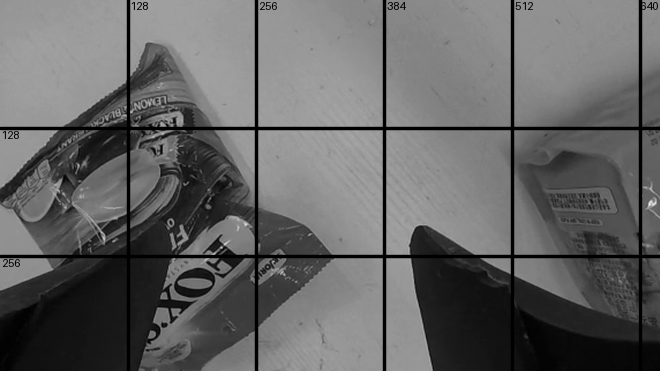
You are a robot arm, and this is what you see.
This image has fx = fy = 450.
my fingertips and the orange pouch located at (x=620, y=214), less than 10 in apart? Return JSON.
{"estimate": true}

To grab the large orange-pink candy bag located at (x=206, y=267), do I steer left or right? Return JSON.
{"estimate": "left"}

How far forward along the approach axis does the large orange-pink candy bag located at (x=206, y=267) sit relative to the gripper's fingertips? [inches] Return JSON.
{"estimate_in": 1.3}

